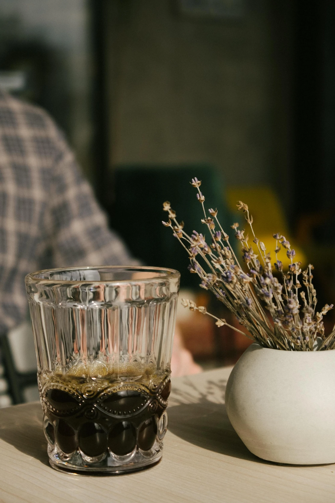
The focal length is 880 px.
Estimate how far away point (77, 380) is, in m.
0.45
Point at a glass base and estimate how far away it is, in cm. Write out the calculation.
Location: (105, 463)
Edges: (49, 463), (160, 460)
Span in pixels = √((160 − 49)² + (463 − 460)²) = 111 px
True span ≈ 5.8 cm
Distance = focal length × true span ÷ span in pixels = 880 × 5.8 ÷ 111 = 46.0 cm
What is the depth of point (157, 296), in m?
0.46
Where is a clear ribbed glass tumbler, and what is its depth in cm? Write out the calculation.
Location: (104, 363)
Edges: (102, 268), (104, 472)
Span in pixels = √((104 − 102)² + (472 − 268)²) = 204 px
True span ≈ 10.6 cm
Distance = focal length × true span ÷ span in pixels = 880 × 10.6 ÷ 204 = 45.7 cm
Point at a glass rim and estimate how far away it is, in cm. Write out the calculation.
Location: (136, 268)
Edges: (26, 276), (180, 273)
Span in pixels = √((180 − 26)² + (276 − 273)²) = 154 px
True span ≈ 8.3 cm
Distance = focal length × true span ÷ span in pixels = 880 × 8.3 ÷ 154 = 47.4 cm
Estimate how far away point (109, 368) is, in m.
0.46
